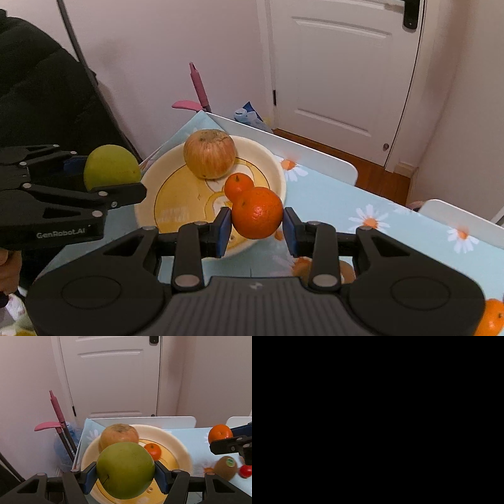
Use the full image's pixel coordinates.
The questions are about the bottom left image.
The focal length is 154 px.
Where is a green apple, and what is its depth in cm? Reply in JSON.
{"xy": [125, 469], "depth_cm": 11.7}
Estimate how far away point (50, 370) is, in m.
0.984
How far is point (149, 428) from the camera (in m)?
0.338
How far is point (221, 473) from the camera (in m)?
0.242
